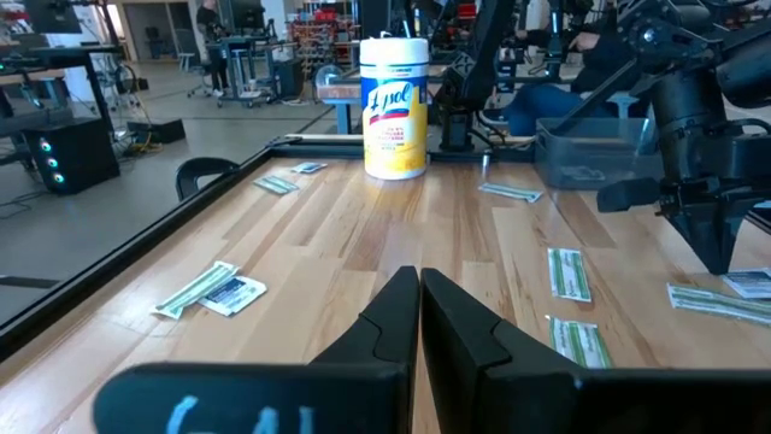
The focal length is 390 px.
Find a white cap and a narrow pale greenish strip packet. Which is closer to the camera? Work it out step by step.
White cap: at (387, 50), depth ≈ 56.1 cm
Narrow pale greenish strip packet: at (576, 339), depth ≈ 31.5 cm
Comparison: 31.5 < 56.1
Answer: narrow pale greenish strip packet
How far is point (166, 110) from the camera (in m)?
4.59
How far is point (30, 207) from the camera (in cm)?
258.5
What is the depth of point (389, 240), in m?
0.47
